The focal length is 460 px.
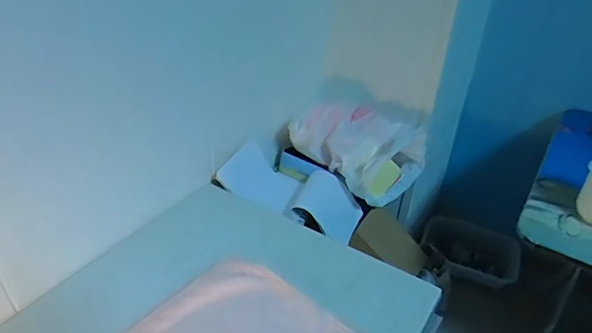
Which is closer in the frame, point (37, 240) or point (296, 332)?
point (296, 332)

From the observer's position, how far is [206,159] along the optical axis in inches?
35.90

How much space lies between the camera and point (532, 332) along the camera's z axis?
1326 millimetres

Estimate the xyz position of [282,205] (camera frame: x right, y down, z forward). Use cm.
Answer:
(-2.6, 7.9, 93.1)

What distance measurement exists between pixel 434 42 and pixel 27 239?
81.8 cm

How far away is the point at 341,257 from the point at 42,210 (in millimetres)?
496

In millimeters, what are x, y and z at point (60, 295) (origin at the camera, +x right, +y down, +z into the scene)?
(-331, 183, 663)

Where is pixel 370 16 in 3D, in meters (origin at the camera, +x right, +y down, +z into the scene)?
(0.173, -0.343, 1.058)

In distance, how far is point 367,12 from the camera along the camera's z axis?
105.8 cm

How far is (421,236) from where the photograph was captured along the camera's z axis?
1.26 m

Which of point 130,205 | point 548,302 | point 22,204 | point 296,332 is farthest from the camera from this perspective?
point 548,302

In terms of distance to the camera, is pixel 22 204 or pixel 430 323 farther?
pixel 22 204

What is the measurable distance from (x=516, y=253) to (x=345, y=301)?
73.8 centimetres

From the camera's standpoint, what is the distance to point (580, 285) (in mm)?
1037

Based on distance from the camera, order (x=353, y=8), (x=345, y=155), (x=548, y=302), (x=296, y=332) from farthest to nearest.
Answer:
(x=548, y=302)
(x=353, y=8)
(x=345, y=155)
(x=296, y=332)

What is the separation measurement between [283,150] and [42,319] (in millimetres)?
580

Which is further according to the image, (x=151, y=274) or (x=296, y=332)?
(x=151, y=274)

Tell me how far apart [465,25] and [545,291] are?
761 mm

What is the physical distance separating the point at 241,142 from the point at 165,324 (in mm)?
455

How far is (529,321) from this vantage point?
1318 mm

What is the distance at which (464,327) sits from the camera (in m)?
1.16

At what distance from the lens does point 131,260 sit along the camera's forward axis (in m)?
0.72

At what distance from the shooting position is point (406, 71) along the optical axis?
104.3cm
